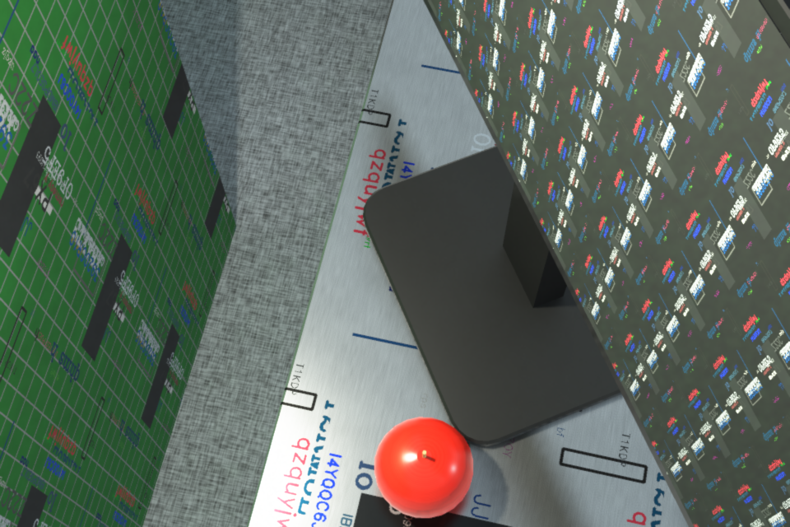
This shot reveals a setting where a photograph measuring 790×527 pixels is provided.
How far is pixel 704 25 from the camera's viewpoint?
1.320ft

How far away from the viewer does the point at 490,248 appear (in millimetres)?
854

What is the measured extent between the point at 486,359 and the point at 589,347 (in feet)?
0.25

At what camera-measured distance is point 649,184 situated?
1.656 feet

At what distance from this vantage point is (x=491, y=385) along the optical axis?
0.81 metres

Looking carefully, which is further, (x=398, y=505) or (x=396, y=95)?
(x=396, y=95)

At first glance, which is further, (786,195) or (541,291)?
(541,291)

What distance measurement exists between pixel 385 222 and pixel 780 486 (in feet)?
1.43

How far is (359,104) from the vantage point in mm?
1831

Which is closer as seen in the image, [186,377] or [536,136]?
[536,136]

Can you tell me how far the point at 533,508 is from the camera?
786mm

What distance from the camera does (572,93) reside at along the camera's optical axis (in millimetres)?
558

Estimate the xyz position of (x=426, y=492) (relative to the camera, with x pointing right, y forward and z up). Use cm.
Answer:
(2.1, 73.5, -15.0)

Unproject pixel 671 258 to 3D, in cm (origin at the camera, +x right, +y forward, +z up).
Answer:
(12.6, 51.3, 0.2)

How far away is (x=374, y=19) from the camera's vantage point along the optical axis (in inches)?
74.66

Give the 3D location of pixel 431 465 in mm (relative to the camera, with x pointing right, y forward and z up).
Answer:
(24, 736, -133)

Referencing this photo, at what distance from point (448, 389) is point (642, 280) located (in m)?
0.28

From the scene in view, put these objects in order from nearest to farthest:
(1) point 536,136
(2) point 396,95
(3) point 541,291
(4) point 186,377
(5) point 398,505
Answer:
(1) point 536,136 < (5) point 398,505 < (3) point 541,291 < (2) point 396,95 < (4) point 186,377

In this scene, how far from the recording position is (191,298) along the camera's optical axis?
1.58 meters

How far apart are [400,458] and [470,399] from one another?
8.9cm

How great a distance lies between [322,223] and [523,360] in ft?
3.15

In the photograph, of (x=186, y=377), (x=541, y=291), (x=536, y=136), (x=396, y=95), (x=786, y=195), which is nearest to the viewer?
(x=786, y=195)

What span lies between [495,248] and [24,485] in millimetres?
566
